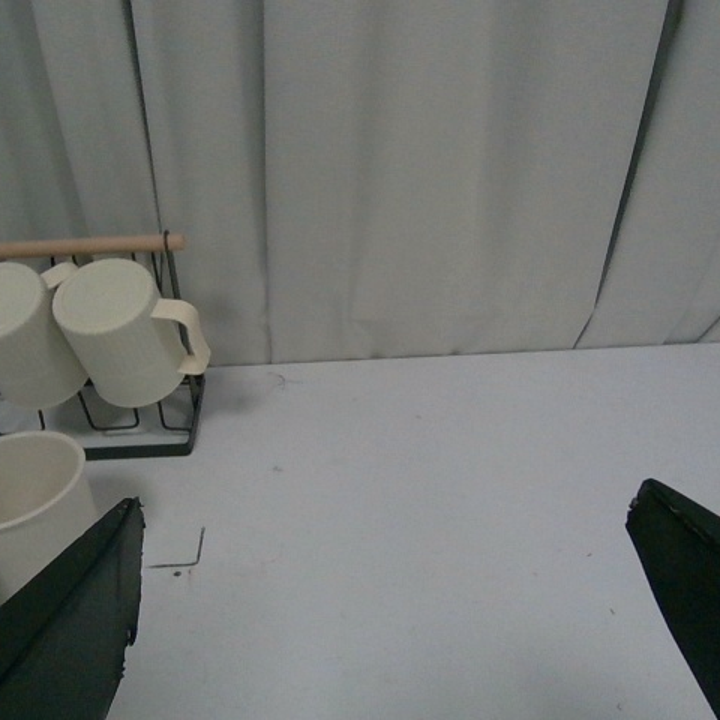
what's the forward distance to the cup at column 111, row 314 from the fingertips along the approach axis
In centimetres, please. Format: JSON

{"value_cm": 30.9}

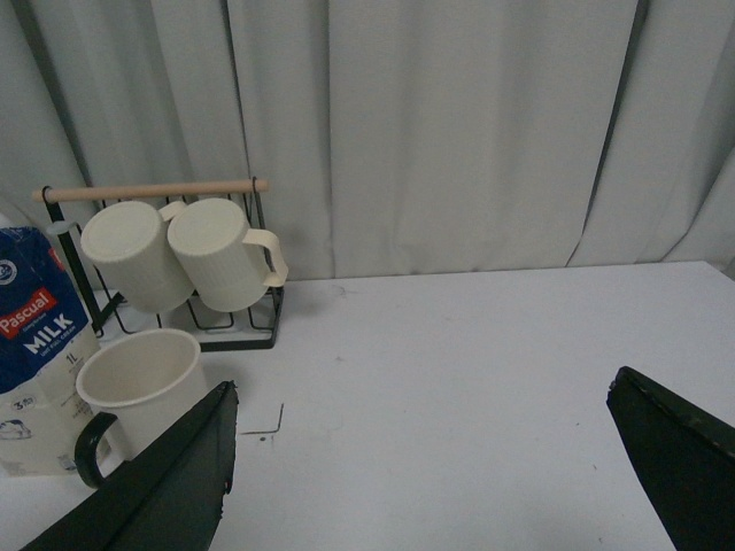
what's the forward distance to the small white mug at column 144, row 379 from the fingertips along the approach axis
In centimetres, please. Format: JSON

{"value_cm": 23.8}

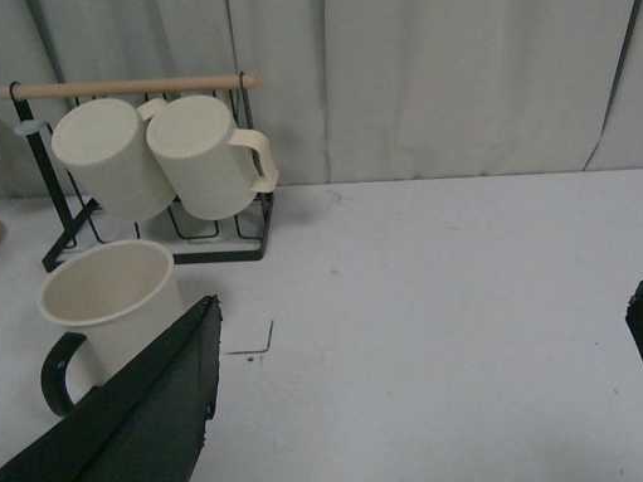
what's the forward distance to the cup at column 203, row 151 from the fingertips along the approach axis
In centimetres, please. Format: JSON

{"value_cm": 30.3}

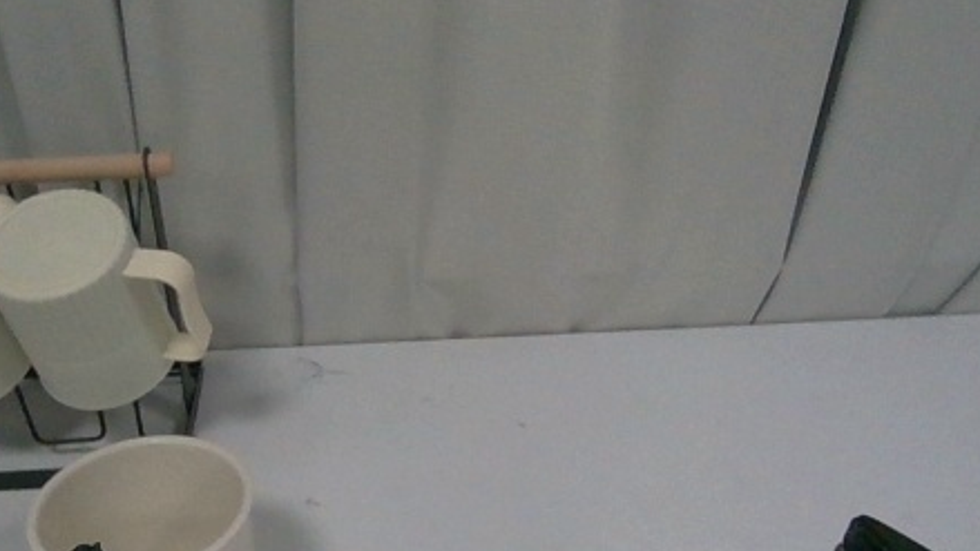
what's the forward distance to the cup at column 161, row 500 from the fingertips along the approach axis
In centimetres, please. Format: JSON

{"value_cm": 26.4}

